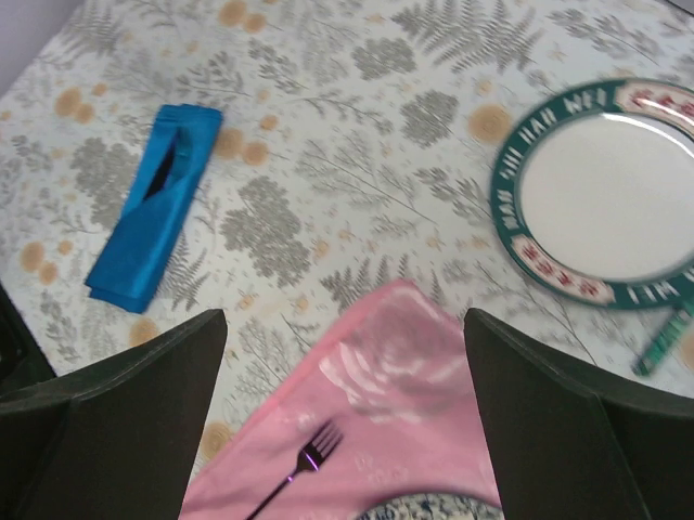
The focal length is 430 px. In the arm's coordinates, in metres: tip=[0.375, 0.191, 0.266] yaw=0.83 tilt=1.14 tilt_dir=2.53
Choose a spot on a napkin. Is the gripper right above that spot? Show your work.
Napkin: pixel (126, 273)
Where the gripper would land: (418, 351)
Error right in the picture ≈ -0.313 m
Error up in the picture ≈ 0.088 m
Picture right, in the arm's axes = (cos(yaw), sin(yaw)) = (cos(0.83), sin(0.83)) = (0.675, 0.738)
Picture up, in the arm's axes = (-sin(yaw), cos(yaw)) = (-0.738, 0.675)
Move = error right × picture right + error up × picture up = -0.313 × (0.675, 0.738) + 0.088 × (-0.738, 0.675) = (-0.276, -0.172) m
Goal = tip + move = (0.375, 0.191) + (-0.276, -0.172) = (0.099, 0.019) m
Distance to move = √((-0.276)² + (-0.172)²) = 0.325 m
Lined up (within 0.02 m)? 0.325 ≥ 0.02, so no
